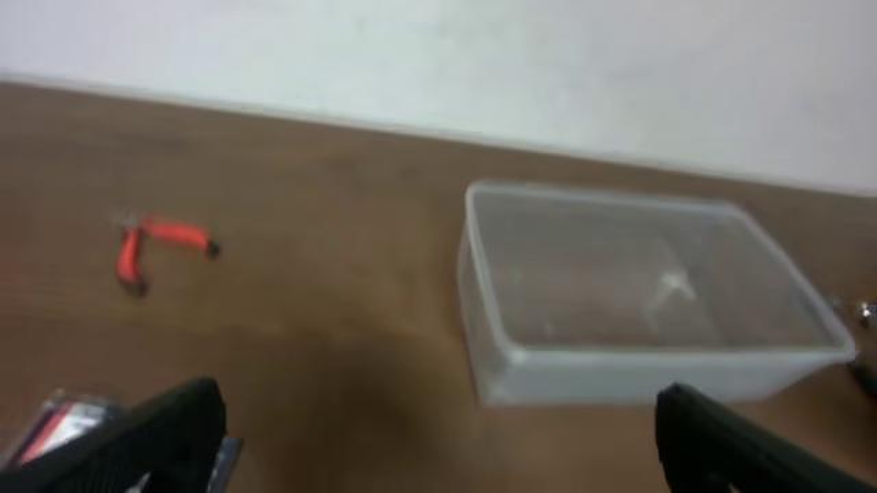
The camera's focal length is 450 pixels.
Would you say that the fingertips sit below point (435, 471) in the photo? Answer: No.
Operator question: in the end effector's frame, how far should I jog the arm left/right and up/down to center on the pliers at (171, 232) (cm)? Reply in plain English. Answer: The in-plane displacement from the gripper axis to the pliers at (171, 232) amounts to 26.3 centimeters left and 10.4 centimeters down.
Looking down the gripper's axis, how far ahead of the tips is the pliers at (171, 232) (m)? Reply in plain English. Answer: The fingertips would draw level with the pliers at (171, 232) after a forward move of 0.321 meters.
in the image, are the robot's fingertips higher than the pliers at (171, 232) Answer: No.
